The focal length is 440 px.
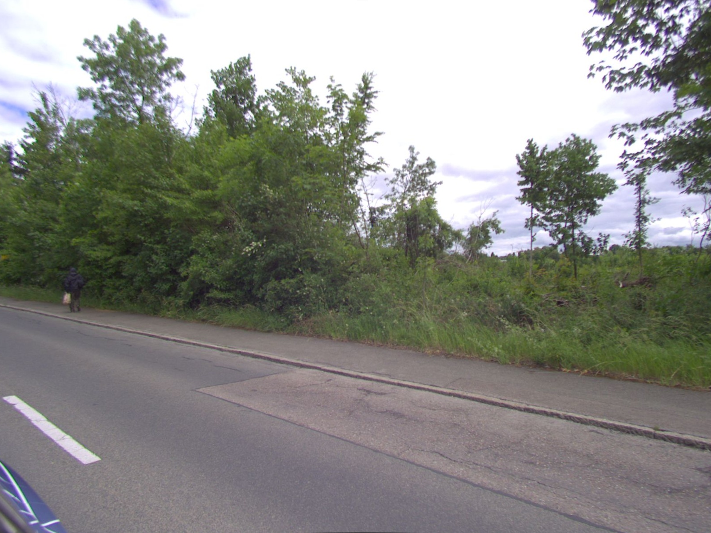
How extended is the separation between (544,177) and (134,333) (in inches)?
774

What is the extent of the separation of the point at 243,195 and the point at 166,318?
194 inches

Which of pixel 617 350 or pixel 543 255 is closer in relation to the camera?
pixel 617 350

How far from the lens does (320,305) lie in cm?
1068

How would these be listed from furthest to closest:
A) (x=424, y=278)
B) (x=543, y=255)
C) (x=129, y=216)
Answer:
(x=543, y=255) → (x=129, y=216) → (x=424, y=278)

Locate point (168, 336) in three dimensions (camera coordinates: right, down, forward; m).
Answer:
(-4.65, 1.70, 11.13)

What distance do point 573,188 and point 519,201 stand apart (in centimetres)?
351

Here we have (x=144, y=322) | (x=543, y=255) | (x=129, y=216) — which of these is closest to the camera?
(x=144, y=322)

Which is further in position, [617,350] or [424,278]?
[424,278]

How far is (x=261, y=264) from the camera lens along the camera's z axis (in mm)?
11765

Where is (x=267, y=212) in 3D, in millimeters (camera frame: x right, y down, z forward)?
(-2358, -1392, 11959)

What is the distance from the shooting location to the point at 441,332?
26.3 feet

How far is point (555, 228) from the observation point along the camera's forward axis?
2284 centimetres

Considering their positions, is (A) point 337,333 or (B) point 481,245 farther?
(B) point 481,245

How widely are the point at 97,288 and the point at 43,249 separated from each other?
953 centimetres

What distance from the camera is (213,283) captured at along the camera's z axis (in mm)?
12896

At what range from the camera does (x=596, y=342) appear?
7.34 meters

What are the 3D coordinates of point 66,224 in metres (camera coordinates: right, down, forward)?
(-13.50, -1.91, 21.01)

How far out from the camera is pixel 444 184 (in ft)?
124

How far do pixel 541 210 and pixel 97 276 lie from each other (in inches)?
819

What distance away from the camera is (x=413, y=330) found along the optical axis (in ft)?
28.4

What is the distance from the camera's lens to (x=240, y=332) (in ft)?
37.4

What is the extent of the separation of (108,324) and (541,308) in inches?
495
